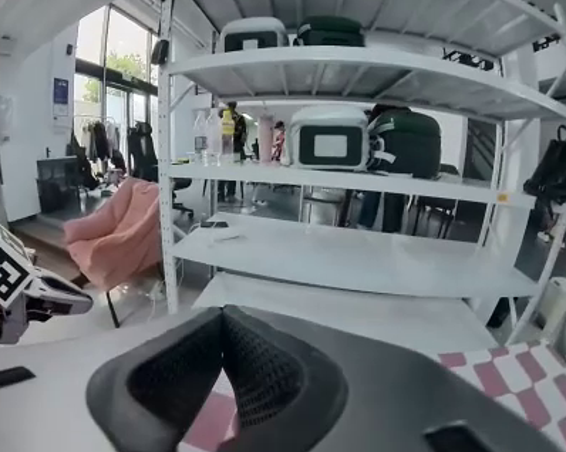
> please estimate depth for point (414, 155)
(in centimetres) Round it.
79 centimetres
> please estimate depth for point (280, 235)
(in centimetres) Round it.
118 centimetres
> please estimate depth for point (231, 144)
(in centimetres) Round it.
85 centimetres
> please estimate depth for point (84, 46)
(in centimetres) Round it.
203 centimetres
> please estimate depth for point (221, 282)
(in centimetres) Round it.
146 centimetres
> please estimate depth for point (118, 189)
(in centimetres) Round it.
143 centimetres
